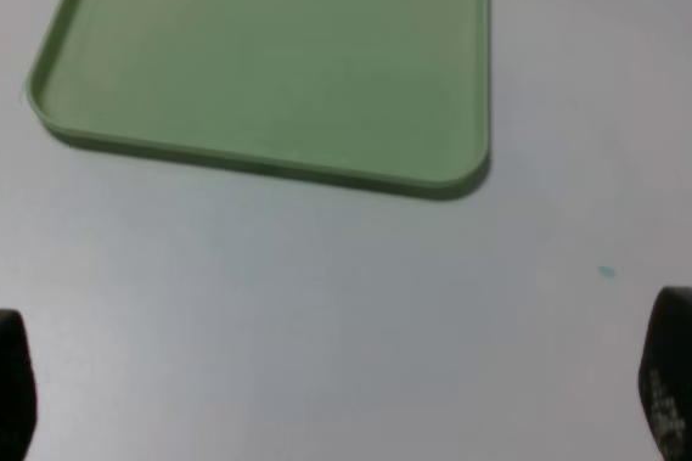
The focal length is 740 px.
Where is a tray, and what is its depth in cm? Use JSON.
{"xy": [279, 24], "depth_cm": 46.3}
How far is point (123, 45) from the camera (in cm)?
44.9
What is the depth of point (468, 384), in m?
0.355
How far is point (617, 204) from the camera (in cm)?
41.2
